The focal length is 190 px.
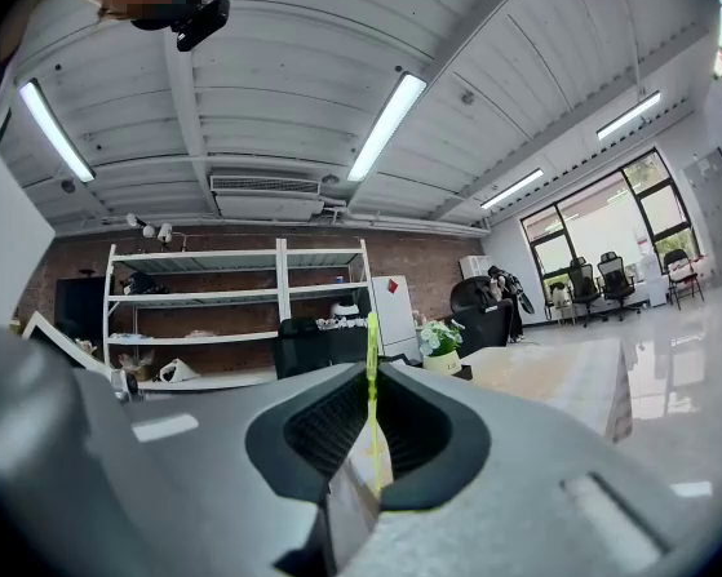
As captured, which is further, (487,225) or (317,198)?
(487,225)

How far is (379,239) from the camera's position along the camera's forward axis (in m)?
3.313

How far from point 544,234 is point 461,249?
6.532 ft

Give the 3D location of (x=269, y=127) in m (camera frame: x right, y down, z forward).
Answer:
(-0.925, -1.535, 1.433)

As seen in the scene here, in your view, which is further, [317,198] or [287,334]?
[317,198]

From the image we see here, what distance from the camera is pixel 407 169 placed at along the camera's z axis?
233.8cm

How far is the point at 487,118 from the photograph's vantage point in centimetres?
144.7

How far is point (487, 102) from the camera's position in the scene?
1.249 metres

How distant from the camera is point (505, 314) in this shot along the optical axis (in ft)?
3.245

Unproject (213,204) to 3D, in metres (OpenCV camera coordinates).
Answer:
(-1.921, -1.032, 2.055)

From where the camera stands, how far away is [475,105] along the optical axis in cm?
130.6

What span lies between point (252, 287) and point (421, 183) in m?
2.865

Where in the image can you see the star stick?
(371, 381)

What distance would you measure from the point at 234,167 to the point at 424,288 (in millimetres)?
3400

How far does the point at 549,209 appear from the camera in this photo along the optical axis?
2928mm

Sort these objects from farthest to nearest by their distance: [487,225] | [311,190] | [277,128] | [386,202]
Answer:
[487,225] → [386,202] → [311,190] → [277,128]

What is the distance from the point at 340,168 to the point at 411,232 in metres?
1.969

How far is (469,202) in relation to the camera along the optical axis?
130.11 inches
